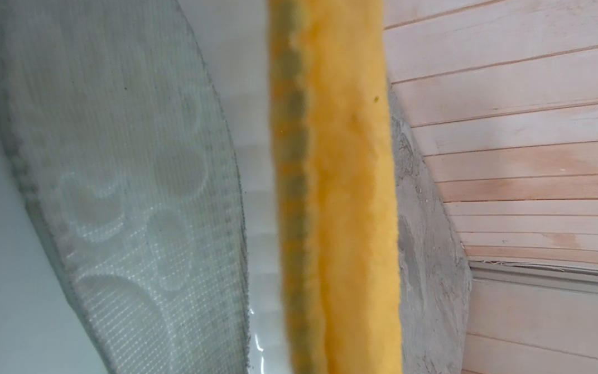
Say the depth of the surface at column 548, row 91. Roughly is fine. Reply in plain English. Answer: In camera coordinates, the surface at column 548, row 91 has a depth of 36 cm.
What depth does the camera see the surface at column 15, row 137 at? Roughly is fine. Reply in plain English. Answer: The surface at column 15, row 137 has a depth from the camera of 13 cm.
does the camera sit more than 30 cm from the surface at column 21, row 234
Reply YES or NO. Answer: NO
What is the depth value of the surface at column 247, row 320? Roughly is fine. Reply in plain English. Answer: The camera's distance to the surface at column 247, row 320 comes out to 21 cm.
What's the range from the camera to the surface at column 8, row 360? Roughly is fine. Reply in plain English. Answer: The surface at column 8, row 360 appears at a camera distance of 13 cm.
